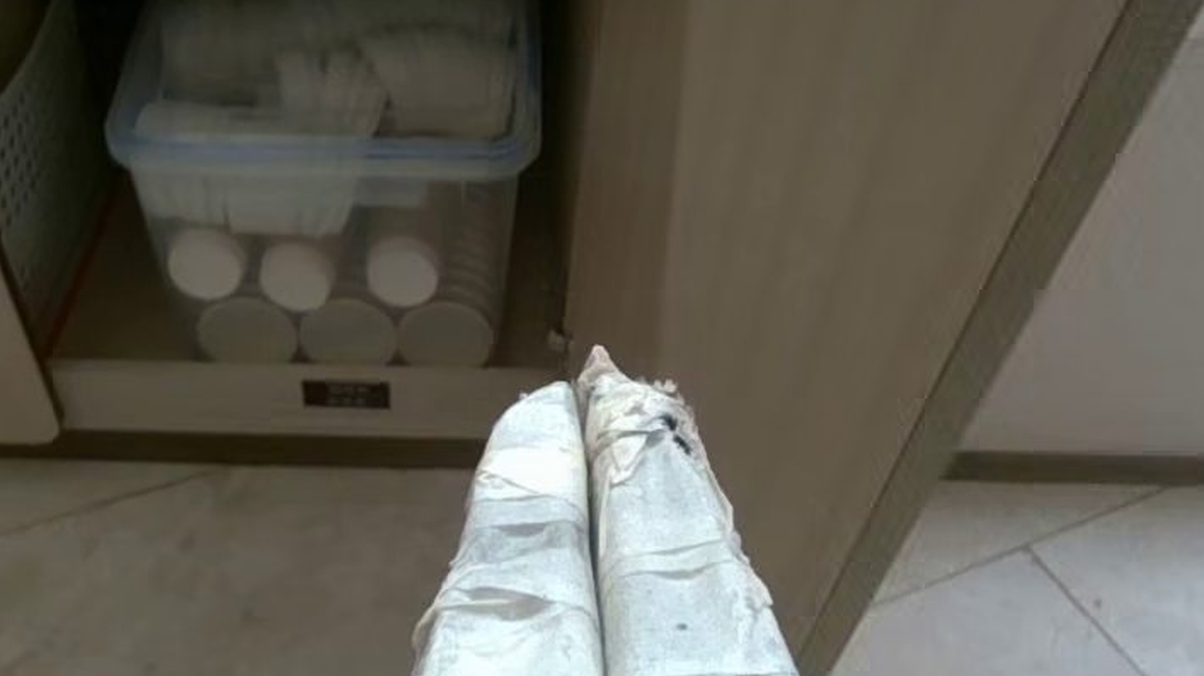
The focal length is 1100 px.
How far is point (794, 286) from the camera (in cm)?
40.1
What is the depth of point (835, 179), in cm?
35.9
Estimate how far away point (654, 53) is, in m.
0.52
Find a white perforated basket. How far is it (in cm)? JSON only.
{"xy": [38, 157], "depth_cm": 90.3}
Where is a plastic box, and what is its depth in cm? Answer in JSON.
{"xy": [326, 234], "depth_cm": 82.7}
